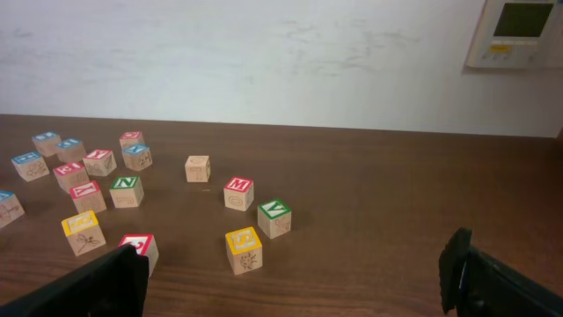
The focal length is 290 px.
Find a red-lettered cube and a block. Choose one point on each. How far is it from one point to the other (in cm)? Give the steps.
Red-lettered cube: at (100, 165), depth ≈ 42.9 cm
Block: at (243, 241), depth ≈ 28.7 cm
Gap across the image ≈ 24.5 cm
Depth gap = 42.9 − 28.7 = 14.2 cm
Distance = √(gap across the image² + depth gap²) = √(24.5² + 14.2²) = 28.3 cm
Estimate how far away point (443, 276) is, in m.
0.091
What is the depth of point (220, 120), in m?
0.631
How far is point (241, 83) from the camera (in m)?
0.587
